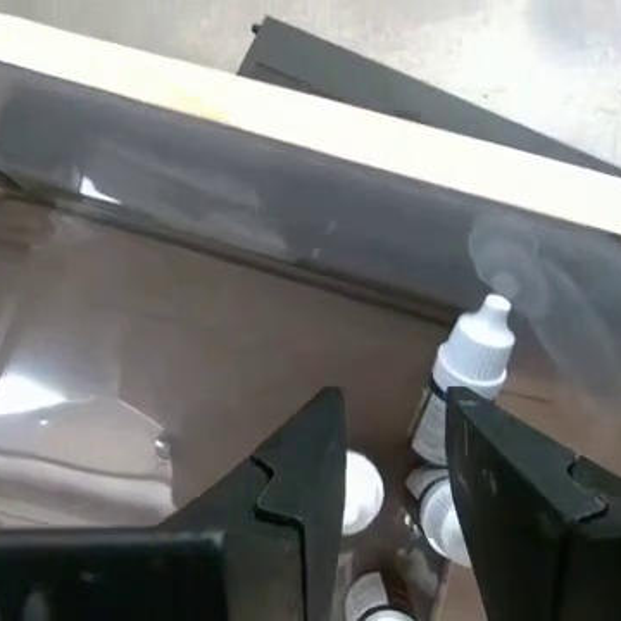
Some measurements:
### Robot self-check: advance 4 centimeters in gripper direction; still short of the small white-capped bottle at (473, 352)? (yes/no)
No.

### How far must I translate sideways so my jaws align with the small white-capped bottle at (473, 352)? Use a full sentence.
Seen from the wrist camera, the small white-capped bottle at (473, 352) is offset from the fingertips by 2.0 centimeters right.

